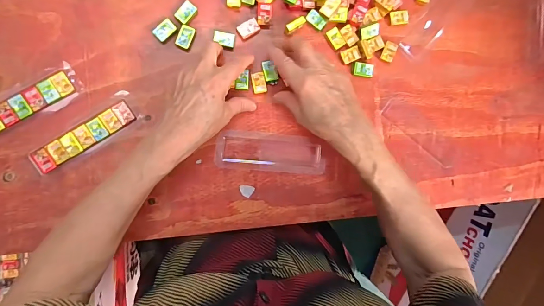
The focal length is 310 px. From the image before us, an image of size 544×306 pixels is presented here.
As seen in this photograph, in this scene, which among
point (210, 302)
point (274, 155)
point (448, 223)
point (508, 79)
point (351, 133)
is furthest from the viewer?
point (448, 223)

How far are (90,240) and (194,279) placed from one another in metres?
0.109

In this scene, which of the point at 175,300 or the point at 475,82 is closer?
the point at 175,300

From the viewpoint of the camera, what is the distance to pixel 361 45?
0.403m

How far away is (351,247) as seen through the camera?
117.0 centimetres

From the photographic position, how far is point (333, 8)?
38.7cm

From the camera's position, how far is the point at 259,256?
0.408 meters

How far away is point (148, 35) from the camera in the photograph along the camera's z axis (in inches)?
14.91

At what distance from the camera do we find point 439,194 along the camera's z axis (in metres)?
0.435

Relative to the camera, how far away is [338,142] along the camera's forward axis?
1.110 feet

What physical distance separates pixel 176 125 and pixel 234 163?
98 mm

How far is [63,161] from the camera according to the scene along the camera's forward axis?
0.363 m

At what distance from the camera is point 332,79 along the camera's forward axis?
13.51 inches

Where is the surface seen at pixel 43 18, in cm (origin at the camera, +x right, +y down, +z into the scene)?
(-26.2, -15.4, 35.9)

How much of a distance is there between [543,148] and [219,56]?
475 mm

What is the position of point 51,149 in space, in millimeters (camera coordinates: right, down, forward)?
(-253, -4, 359)

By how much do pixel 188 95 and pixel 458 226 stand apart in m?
0.877

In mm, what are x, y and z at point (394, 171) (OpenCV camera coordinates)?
(135, 20, 345)

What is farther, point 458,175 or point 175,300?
point 458,175

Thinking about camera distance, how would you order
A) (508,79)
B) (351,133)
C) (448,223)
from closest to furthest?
(351,133)
(508,79)
(448,223)

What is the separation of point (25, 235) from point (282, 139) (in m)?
0.330

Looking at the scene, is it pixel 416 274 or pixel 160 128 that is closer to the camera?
pixel 160 128

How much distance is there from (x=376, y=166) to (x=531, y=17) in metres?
0.347
